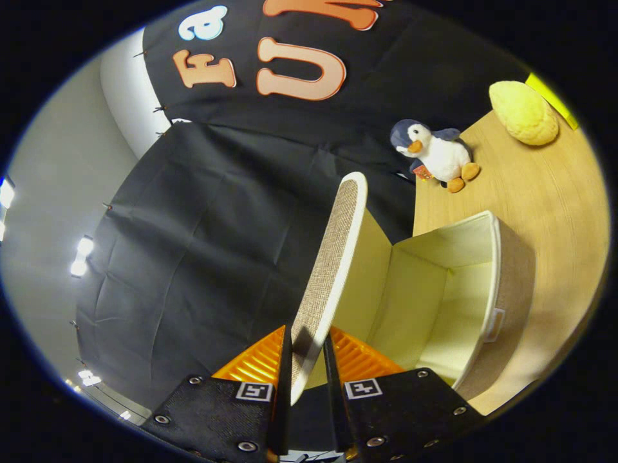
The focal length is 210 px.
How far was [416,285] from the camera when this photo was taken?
0.997 feet

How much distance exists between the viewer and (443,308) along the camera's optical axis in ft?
1.061

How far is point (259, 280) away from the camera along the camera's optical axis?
756 mm

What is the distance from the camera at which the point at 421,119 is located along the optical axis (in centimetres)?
53.3

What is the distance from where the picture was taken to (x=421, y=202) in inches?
22.55

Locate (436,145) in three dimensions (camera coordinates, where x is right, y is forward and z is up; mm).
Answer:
(283, 374, 223)

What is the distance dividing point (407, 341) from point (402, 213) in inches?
29.23

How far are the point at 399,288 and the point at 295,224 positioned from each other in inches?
23.57

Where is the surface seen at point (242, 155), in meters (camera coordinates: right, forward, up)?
(-0.302, 0.878, 0.403)

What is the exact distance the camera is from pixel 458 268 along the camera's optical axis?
326mm

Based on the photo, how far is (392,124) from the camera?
631 millimetres

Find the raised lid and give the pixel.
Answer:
[330,271]

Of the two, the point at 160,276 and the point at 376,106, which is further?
the point at 160,276

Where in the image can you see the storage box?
(514, 276)

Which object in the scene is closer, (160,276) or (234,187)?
(160,276)

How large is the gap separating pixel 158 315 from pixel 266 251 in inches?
22.25

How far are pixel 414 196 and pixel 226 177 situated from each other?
0.858 meters

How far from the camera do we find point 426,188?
1.861 ft

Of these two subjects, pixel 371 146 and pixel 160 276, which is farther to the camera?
pixel 371 146

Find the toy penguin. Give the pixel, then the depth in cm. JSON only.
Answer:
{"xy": [437, 150], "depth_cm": 37.9}
